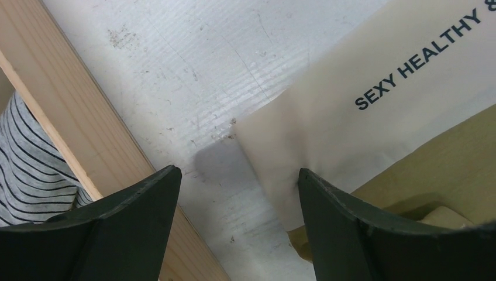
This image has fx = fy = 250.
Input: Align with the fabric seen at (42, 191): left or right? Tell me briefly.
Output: Hmm, left.
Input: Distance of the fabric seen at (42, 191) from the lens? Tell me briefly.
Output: It's 13.9 cm away.
